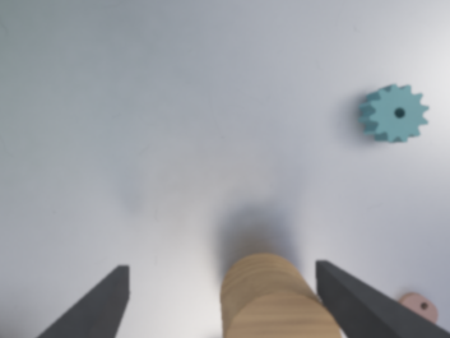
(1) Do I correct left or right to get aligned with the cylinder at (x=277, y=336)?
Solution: Right, judging by the image.
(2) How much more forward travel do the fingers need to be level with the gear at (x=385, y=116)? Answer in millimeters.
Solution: Approximately 27 mm.
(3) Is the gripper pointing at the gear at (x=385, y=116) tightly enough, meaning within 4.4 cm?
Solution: No.
